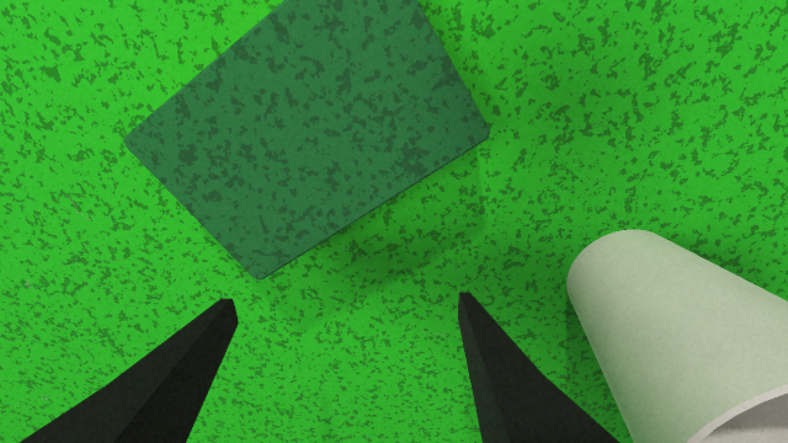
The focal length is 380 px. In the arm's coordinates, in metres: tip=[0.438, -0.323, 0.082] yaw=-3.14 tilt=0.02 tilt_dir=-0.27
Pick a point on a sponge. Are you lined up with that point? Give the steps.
Sponge: at (309, 126)
Going straight down, the gripper lands at: (365, 217)
Error right in the picture ≈ -0.013 m
Error up in the picture ≈ 0.048 m
Picture right, in the arm's axes = (cos(yaw), sin(yaw)) = (cos(-3.14), sin(-3.14)) = (-1.000, -0.002)
Picture up, in the arm's axes = (-sin(yaw), cos(yaw)) = (0.002, -1.000)
Move = error right × picture right + error up × picture up = -0.013 × (-1.000, -0.002) + 0.048 × (0.002, -1.000) = (0.013, -0.048) m
Goal = tip + move = (0.438, -0.323) + (0.013, -0.048) = (0.451, -0.371) m
Distance to move = √(0.013² + (-0.048)²) = 0.050 m
Lined up (within 0.02 m)? 0.050 ≥ 0.02, so no
